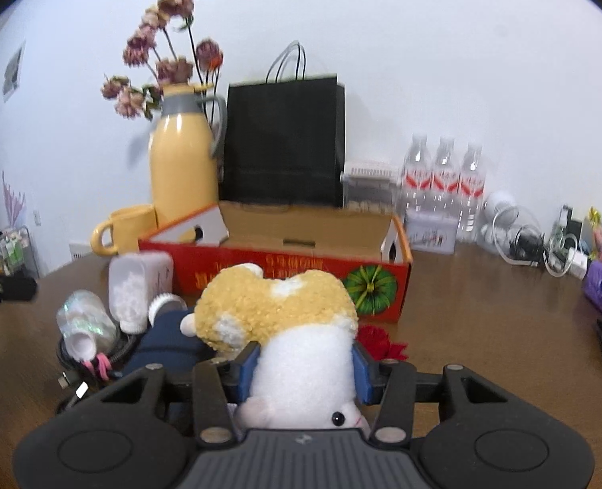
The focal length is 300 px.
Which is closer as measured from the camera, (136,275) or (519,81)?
(136,275)

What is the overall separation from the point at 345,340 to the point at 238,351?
59 millimetres

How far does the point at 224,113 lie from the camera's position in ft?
1.66

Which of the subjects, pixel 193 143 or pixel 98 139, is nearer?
pixel 193 143

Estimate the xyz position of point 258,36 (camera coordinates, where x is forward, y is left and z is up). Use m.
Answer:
(0.625, 0.110, 0.545)

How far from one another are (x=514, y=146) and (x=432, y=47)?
11.61 inches

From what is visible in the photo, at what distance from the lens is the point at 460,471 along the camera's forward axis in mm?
37

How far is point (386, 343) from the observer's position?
0.724 feet

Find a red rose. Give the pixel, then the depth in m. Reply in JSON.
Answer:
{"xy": [378, 341], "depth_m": 0.223}

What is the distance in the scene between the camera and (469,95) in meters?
0.54

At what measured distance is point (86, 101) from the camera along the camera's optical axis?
0.84m

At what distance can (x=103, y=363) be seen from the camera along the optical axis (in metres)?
0.19

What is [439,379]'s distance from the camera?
3.36 inches

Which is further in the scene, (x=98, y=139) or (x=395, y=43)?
(x=98, y=139)

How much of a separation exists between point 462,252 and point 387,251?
21.3 centimetres

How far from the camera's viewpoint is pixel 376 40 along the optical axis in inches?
21.99

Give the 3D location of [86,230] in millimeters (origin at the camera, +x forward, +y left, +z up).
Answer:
(1029, 915, 85)

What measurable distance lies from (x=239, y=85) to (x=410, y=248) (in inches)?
19.85

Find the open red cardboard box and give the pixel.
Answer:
(288, 269)
